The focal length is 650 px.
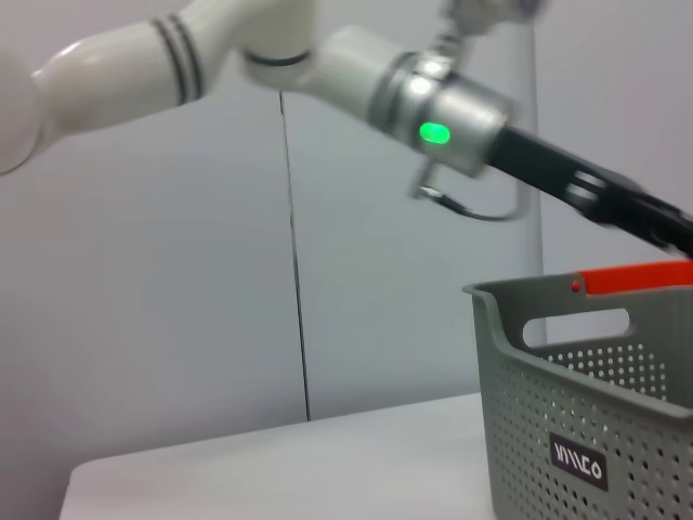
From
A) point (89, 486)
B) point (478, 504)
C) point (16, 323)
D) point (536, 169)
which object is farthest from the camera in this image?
point (16, 323)

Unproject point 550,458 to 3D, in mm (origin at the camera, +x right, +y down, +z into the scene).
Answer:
(131, 130, 437)

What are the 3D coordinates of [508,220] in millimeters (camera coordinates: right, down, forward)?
(223, -60, 941)

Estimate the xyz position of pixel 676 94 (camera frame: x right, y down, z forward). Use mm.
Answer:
(332, -172, 680)

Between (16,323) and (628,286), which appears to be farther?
(16,323)

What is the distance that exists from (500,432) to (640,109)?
0.422 m

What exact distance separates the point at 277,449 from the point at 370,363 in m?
0.217

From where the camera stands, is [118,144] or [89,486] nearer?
[89,486]

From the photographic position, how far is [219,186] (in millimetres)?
850

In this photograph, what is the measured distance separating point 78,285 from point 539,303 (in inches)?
21.91

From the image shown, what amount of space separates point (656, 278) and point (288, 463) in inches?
16.49

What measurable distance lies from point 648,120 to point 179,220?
0.567m

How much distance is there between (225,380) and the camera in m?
0.882

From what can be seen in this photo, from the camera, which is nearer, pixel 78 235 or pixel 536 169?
pixel 536 169

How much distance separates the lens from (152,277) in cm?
84.2

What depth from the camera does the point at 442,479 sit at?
649mm

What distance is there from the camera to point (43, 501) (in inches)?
33.07

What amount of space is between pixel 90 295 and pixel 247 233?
208mm

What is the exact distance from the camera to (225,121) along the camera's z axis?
84.1cm

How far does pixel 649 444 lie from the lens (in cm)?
34.3

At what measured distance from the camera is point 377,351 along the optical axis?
92.8 cm

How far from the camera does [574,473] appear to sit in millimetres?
412

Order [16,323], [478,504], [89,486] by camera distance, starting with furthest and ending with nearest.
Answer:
[16,323]
[89,486]
[478,504]
